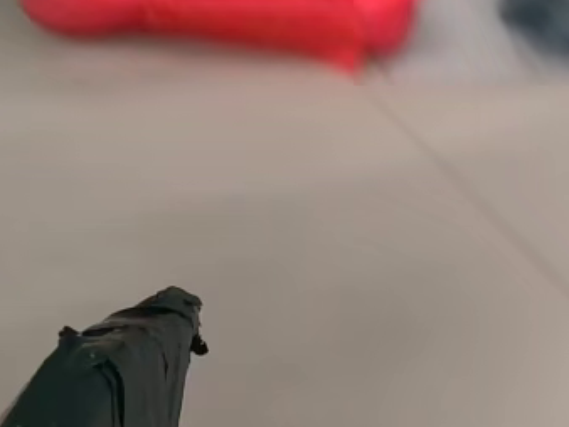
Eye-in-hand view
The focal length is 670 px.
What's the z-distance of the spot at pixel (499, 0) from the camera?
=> Around 467 mm
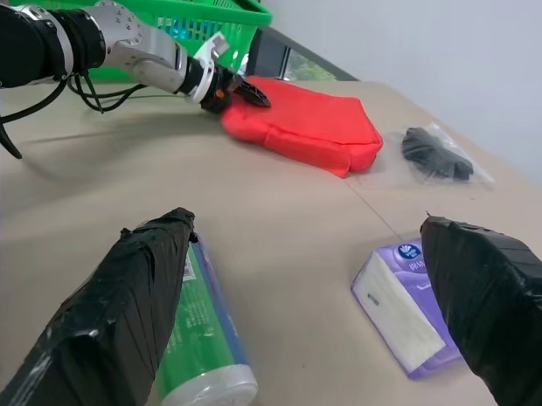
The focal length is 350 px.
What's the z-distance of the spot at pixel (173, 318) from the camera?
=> Around 90 mm
